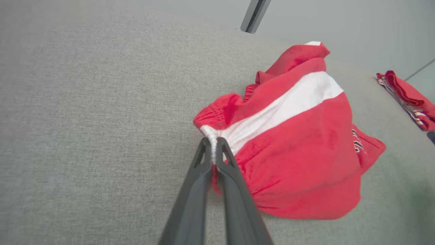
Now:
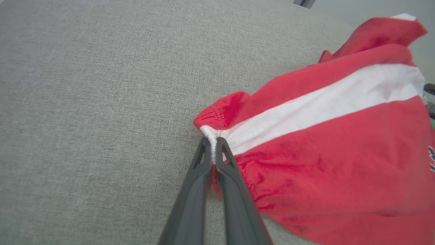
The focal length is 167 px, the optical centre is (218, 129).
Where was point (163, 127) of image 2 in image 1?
[95, 156]
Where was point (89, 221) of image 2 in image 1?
out of view
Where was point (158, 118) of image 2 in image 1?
[90, 149]
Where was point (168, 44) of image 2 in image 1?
[104, 79]
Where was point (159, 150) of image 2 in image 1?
[90, 177]
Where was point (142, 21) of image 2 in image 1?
[81, 59]
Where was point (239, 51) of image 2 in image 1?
[173, 79]
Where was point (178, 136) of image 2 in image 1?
[109, 163]
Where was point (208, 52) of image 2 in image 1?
[142, 83]
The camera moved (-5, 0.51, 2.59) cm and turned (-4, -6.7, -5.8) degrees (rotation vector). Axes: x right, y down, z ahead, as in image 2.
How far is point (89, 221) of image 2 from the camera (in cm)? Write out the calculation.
Match in image 1: out of view, so can't triangulate
Depth by eye ≈ 9.9 cm
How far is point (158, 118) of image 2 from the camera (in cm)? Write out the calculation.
Match in image 1: (90, 149)
Lens distortion: small
Corrected for the turn = (90, 149) rotated by (4, 6.7, 5.8) degrees = (118, 125)
Parallax in x = 118 − 158 = -40 px
Pixels from centre = 118 − 218 = -100 px
Depth = (focal length × move right − pixels from centre × move ahead) ÷ parallax = (167 × (-5) − (-100) × 2.59) ÷ (-40) = (-835 − (-259)) ÷ (-40) = -576 ÷ (-40) = 14.4 cm
